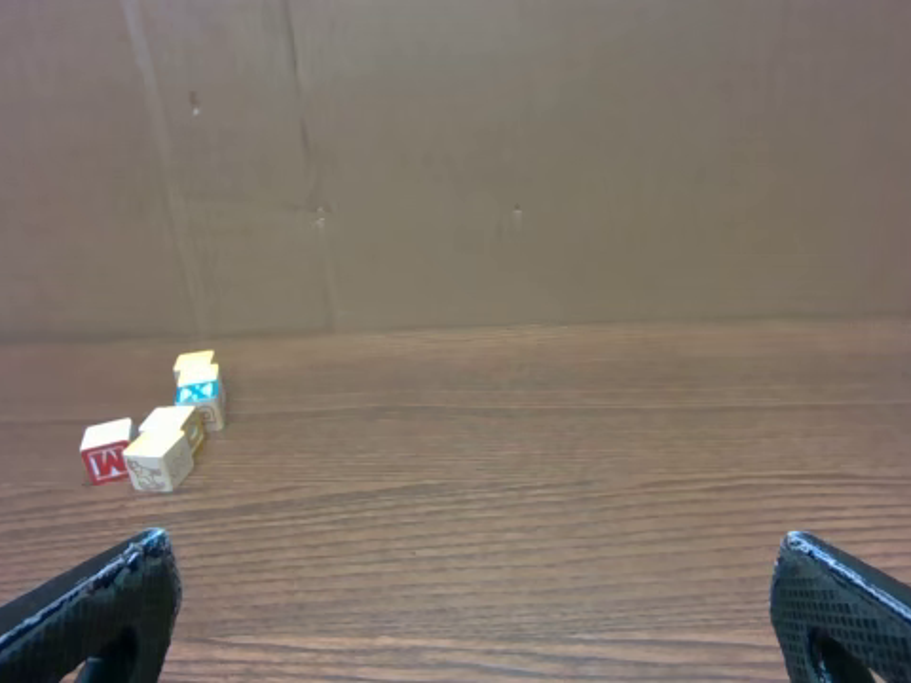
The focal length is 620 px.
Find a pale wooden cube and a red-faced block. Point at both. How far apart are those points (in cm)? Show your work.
Pale wooden cube: at (158, 454), depth: about 40.4 cm
Red-faced block: at (107, 437), depth: about 42.4 cm
Offset across the image: about 4.7 cm
Depth offset = 42.4 - 40.4 = 2.0 cm
Total distance = sqrt(offset across the image^2 + depth offset^2) = sqrt(4.7^2 + 2.0^2) = 5.1 cm
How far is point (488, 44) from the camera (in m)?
0.527
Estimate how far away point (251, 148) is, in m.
0.574
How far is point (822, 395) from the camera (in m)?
0.482
